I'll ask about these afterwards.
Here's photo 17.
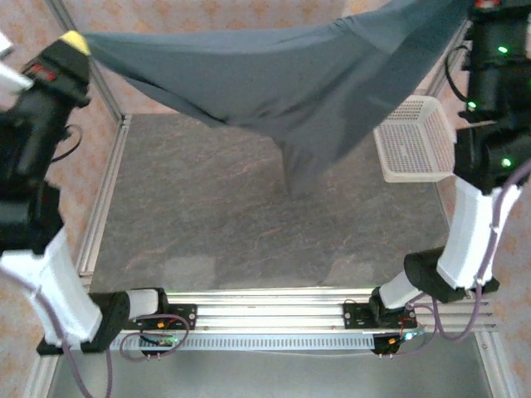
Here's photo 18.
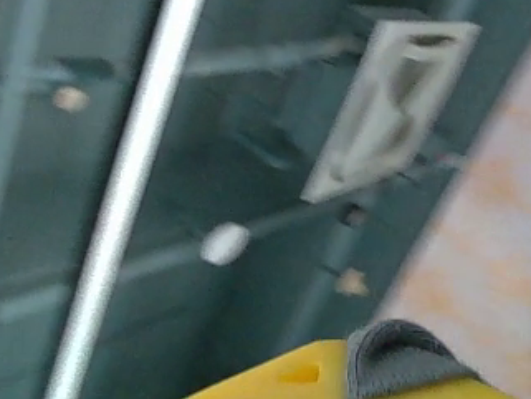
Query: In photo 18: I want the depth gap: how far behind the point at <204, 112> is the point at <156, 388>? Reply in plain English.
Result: From the camera, the point at <156, 388> is more distant than the point at <204, 112> by 1.10 m.
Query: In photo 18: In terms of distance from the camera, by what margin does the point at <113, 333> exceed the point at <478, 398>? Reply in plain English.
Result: The depth of the point at <113, 333> exceeds that of the point at <478, 398> by 3.60 m.
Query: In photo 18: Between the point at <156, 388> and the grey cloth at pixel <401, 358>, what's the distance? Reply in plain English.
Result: A straight line from the point at <156, 388> to the grey cloth at pixel <401, 358> would be 4.31 m long.
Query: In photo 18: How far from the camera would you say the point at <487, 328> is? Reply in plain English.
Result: The point at <487, 328> appears at a camera distance of 0.63 m.
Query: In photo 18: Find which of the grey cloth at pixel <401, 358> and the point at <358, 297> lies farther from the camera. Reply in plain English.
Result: As for the grey cloth at pixel <401, 358> and the point at <358, 297>, the farther away is the point at <358, 297>.
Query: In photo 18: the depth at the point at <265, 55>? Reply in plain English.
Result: From the lens, the point at <265, 55> is about 2.35 m away.
